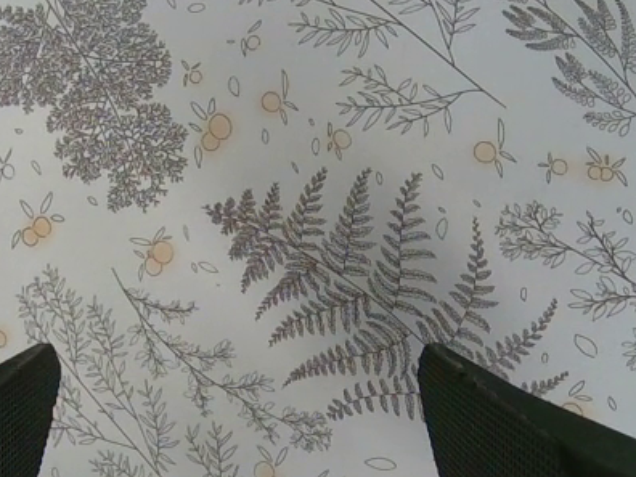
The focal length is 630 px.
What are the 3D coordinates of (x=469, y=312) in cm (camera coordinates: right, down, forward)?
(5.9, 2.9, 25.6)

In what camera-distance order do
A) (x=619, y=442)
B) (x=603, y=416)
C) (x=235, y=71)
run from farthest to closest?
(x=235, y=71)
(x=603, y=416)
(x=619, y=442)

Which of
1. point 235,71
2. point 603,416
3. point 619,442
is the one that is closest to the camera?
point 619,442

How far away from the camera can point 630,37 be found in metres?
0.251

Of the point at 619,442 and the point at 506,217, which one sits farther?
the point at 506,217

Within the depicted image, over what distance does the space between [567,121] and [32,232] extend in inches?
9.11

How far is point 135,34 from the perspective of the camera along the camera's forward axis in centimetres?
27.6

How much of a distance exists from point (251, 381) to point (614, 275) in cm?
14.8

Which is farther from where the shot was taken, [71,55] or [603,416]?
[71,55]

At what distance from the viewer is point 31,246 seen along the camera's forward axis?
0.281 m

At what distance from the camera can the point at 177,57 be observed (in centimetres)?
27.3

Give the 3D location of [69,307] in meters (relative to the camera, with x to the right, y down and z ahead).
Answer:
(-0.114, 0.032, 0.278)

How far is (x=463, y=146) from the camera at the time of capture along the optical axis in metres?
0.258

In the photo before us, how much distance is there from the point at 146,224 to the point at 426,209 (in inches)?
4.69

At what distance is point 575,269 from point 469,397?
0.494ft

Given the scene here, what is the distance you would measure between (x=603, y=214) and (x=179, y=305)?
173 mm

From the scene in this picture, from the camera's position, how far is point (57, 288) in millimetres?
279

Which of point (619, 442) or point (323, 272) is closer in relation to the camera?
point (619, 442)

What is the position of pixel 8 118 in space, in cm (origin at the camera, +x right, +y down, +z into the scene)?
(-14.5, -5.7, 28.4)

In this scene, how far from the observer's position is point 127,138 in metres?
0.276

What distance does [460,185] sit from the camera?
0.257 m

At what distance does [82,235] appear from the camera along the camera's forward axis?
278mm

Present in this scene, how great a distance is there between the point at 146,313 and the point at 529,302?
15.9 centimetres
